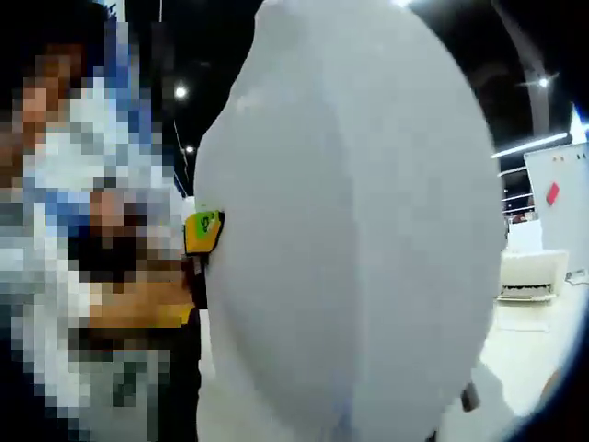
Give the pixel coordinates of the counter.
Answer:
(520, 345)

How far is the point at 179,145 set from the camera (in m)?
3.066

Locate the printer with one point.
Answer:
(532, 274)
